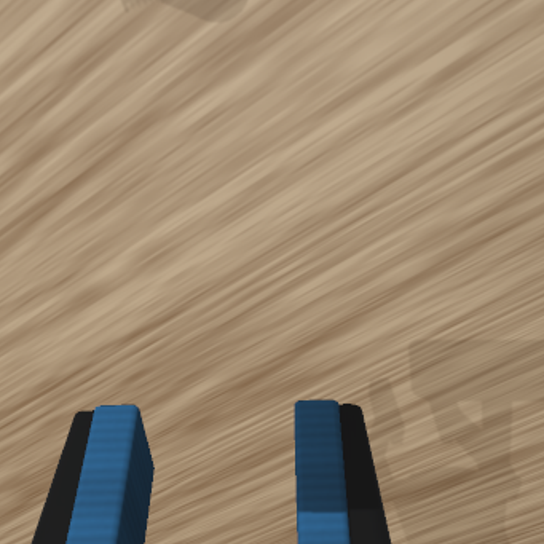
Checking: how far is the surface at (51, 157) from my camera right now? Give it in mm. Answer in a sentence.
From the lens, the surface at (51, 157) is about 361mm away.
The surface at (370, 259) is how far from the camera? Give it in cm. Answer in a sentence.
From the lens, the surface at (370, 259) is about 40.2cm away.
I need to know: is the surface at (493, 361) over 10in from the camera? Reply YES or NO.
YES
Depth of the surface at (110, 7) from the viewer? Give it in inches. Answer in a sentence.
The distance from the camera to the surface at (110, 7) is 12.3in.
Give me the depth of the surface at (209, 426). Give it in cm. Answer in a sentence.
The depth of the surface at (209, 426) is 50.0cm.
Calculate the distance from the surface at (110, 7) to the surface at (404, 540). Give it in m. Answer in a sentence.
From the surface at (110, 7) to the surface at (404, 540) it is 0.471m.
